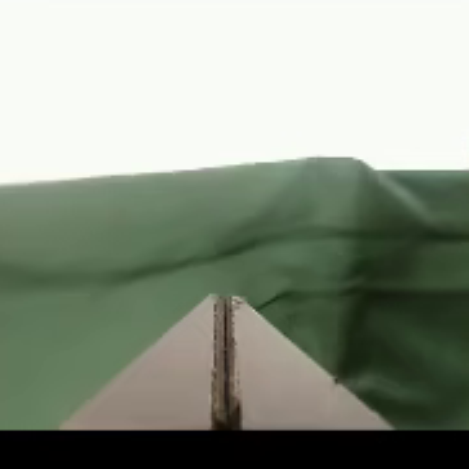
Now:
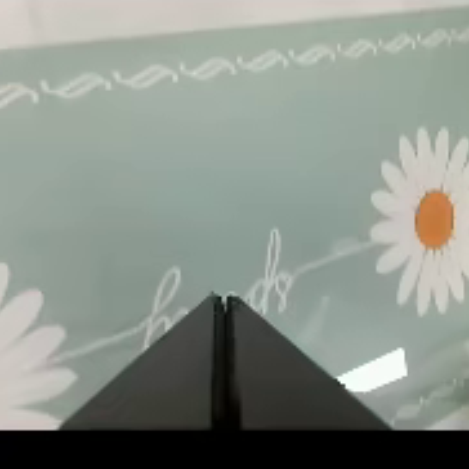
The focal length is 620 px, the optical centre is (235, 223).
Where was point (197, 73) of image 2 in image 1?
out of view
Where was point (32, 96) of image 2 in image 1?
out of view
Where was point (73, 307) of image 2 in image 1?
out of view
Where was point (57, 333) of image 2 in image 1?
out of view
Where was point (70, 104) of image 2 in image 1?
out of view
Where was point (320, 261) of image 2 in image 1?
out of view
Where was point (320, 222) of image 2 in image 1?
out of view
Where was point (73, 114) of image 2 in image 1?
out of view
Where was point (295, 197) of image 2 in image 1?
out of view
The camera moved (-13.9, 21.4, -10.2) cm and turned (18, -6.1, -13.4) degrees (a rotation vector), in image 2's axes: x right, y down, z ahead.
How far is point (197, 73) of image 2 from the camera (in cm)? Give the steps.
Same point in image 1: out of view, so can't triangulate
Depth ≈ 30.9 cm
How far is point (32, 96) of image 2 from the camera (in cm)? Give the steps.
Same point in image 1: out of view, so can't triangulate
Depth ≈ 26.7 cm
